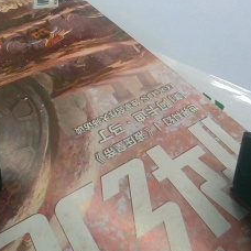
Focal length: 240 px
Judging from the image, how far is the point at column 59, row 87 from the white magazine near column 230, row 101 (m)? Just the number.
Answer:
0.094
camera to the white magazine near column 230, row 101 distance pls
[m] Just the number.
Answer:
0.140
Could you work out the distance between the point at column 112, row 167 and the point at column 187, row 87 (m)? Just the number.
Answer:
0.064
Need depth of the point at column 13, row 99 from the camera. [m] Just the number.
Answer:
0.118
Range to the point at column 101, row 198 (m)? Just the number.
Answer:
0.091
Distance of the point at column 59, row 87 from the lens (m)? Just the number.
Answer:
0.126
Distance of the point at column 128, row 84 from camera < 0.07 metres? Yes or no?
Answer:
No.
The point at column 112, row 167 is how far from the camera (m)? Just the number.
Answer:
0.100
